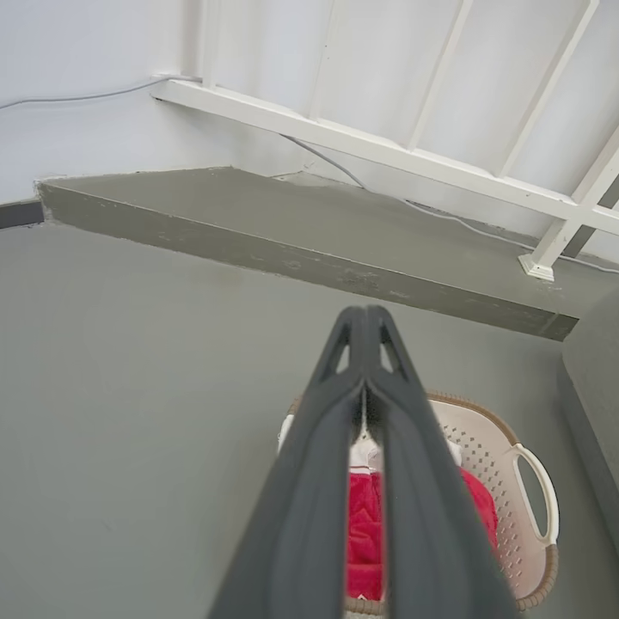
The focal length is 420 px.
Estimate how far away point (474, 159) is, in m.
1.06
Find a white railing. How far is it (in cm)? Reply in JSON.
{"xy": [574, 209], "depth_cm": 87.0}
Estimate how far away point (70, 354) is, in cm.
57.2
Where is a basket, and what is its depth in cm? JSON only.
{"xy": [493, 452], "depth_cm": 51.6}
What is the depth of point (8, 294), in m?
0.61
